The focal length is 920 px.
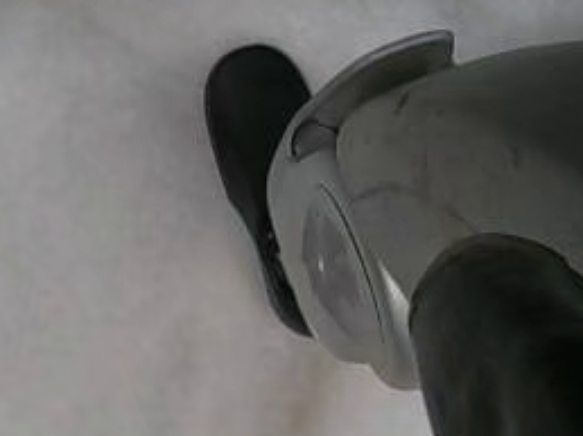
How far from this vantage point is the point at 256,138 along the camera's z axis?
1.844 feet

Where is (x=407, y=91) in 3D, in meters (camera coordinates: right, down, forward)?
(0.028, -0.031, 0.238)

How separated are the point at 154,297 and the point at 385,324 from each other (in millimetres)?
356

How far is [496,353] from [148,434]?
556 mm

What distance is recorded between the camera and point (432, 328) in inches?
4.11

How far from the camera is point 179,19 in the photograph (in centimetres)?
57.7

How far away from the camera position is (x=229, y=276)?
61.0 centimetres

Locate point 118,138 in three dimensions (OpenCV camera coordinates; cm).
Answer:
(-11.2, -5.1, 58.3)

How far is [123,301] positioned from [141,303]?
12 millimetres

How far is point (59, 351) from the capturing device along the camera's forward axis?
0.60 metres

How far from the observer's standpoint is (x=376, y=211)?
0.780 feet

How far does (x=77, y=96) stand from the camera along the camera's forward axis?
22.55 inches

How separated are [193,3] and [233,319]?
8.15 inches

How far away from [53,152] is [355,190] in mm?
363

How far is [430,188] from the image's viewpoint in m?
0.20

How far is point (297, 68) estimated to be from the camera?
1.946ft

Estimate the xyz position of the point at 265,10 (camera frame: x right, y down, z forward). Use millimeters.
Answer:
(-18, -131, 588)

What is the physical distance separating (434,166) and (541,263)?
0.10 metres
